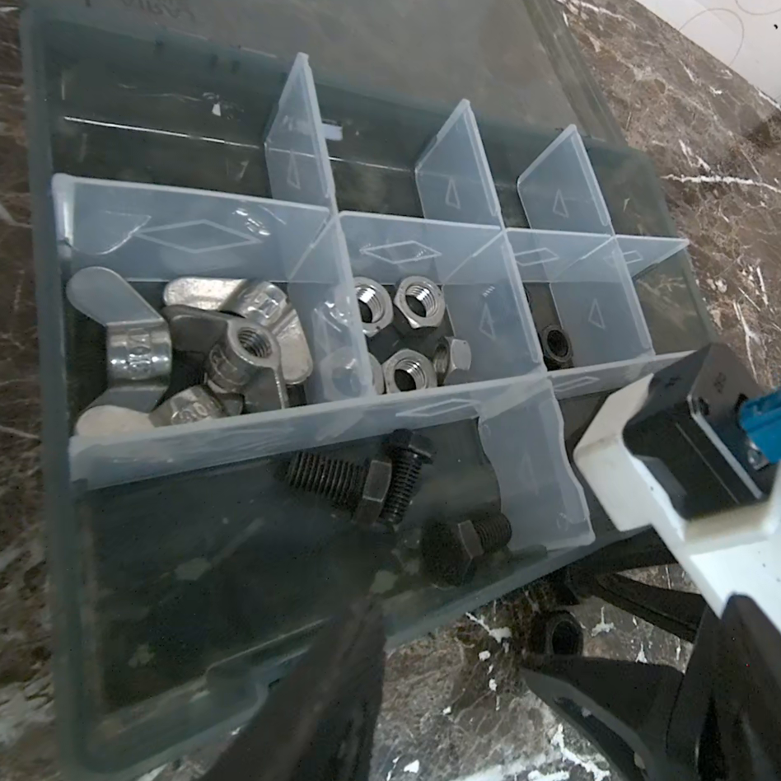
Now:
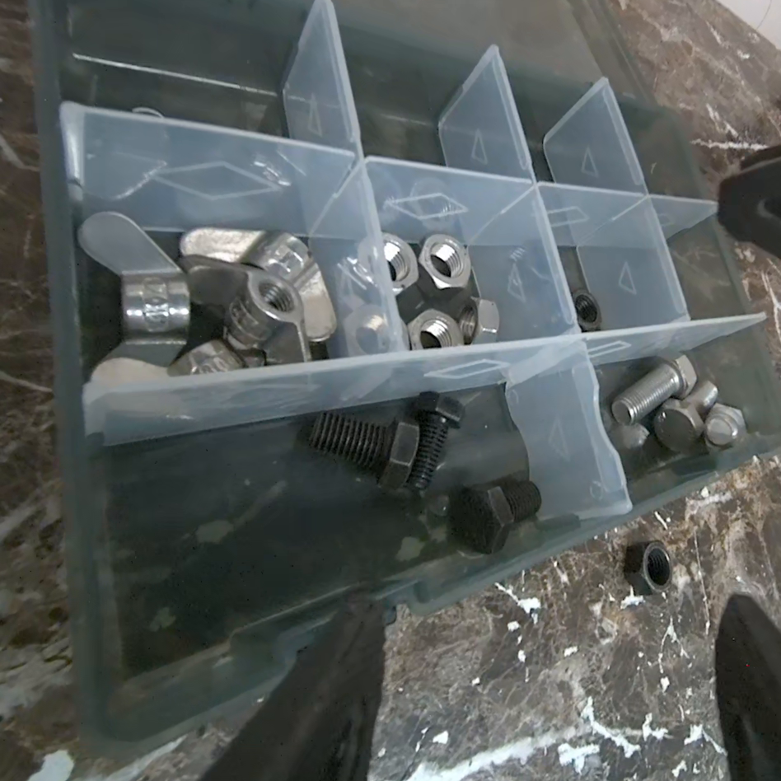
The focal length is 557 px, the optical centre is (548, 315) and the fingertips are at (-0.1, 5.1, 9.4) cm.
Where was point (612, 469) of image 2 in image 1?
[576, 501]
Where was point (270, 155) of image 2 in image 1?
[251, 207]
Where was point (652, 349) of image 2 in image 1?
[622, 382]
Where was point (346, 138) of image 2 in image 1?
[321, 194]
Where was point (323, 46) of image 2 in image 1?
[301, 108]
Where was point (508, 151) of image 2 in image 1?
[479, 197]
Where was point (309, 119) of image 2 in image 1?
[288, 172]
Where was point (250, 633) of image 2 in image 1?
[226, 667]
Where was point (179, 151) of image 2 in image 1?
[163, 209]
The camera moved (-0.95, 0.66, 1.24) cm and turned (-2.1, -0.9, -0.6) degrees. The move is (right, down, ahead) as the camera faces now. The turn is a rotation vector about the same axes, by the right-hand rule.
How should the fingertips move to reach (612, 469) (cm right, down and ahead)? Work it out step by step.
In image 1: (576, 501)
Lens distortion: small
Without the rotation = (576, 501) rotated by (2.1, 0.9, 0.6) degrees = (583, 479)
Parallax in x = 583 - 612 = -29 px
Pixels from centre = 583 - 548 = 35 px
Depth = (focal length · move right - pixels from centre · move ahead) / parallax = (557 · (-0.95) - 35 · 1.24) / (-29) = (-529.15 - 43.4) / (-29) = -572.55 / (-29) = 19.7 cm
Right of the camera ≈ 2.3 cm
Down from the camera ≈ 5.1 cm
From the fingertips = (right, down, depth) - fingertips = (2.3, 5.1, 19.7) - (-0.1, 5.1, 9.4) = (2.4, 0.0, 10.3) cm
Between the fingers? no
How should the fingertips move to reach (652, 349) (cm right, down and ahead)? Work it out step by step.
In image 1: (622, 382)
Lens distortion: small
Without the rotation = (622, 382) rotated by (2.1, 0.9, 0.6) degrees = (630, 362)
Parallax in x = 630 - 652 = -22 px
Pixels from centre = 630 - 548 = 82 px
Depth = (focal length · move right - pixels from centre · move ahead) / parallax = (557 · (-0.95) - 82 · 1.24) / (-22) = (-529.15 - 101.68) / (-22) = -630.83 / (-22) = 28.7 cm
Right of the camera ≈ 5.4 cm
Down from the camera ≈ 1.6 cm
From the fingertips = (right, down, depth) - fingertips = (5.4, 1.6, 28.7) - (-0.1, 5.1, 9.4) = (5.5, -3.5, 19.3) cm
Between the fingers? no
